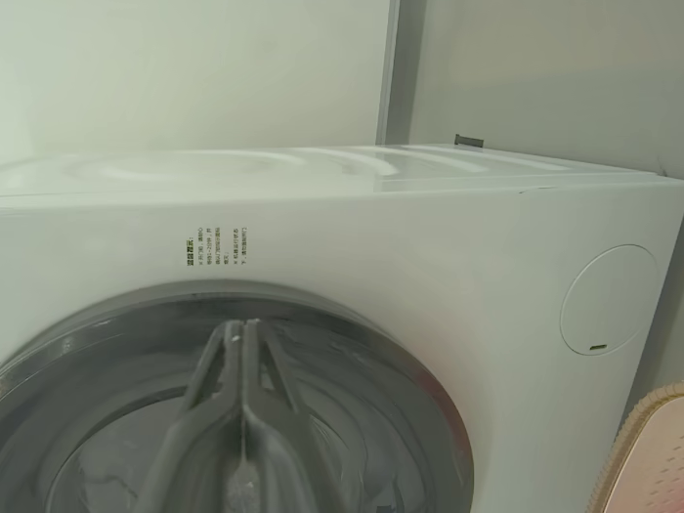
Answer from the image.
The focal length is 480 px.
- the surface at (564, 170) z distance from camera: 0.557 metres
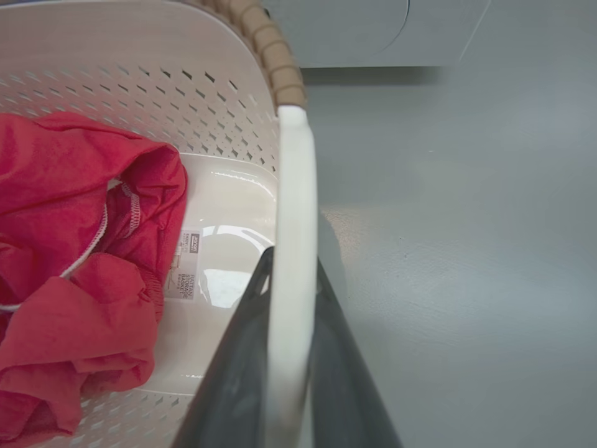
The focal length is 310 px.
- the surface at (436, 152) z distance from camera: 0.231 metres
